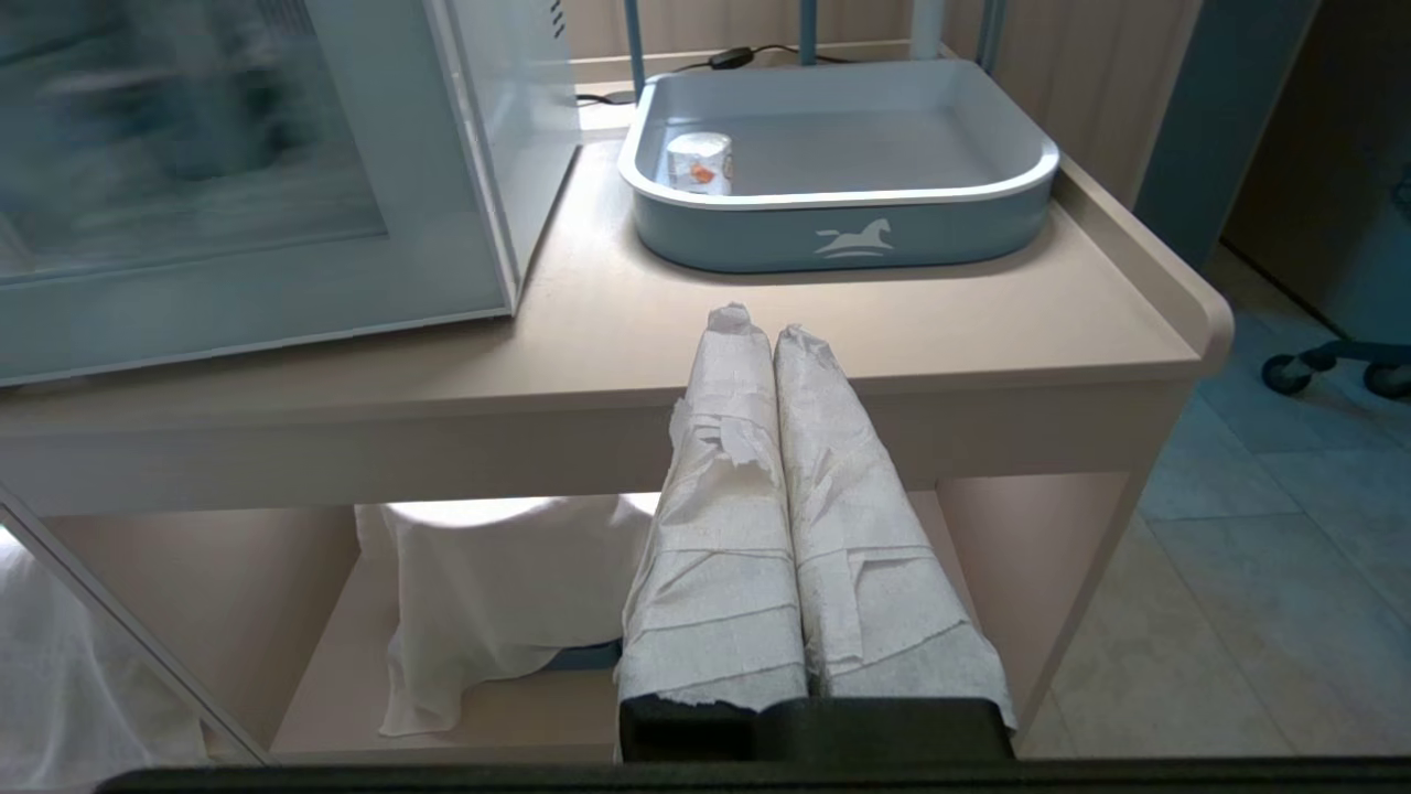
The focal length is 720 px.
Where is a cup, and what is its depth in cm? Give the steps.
Position in the image: (700, 162)
Endpoints: (667, 163), (730, 163)
Apparent size = 730 − 667 = 63 px
True size ≈ 5.0 cm
Distance from the camera = focal length × true size / apparent size = 720 × 5.0 / 63 = 57.1 cm
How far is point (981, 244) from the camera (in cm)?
52.9
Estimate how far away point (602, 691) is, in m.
0.808
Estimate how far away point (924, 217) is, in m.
0.511
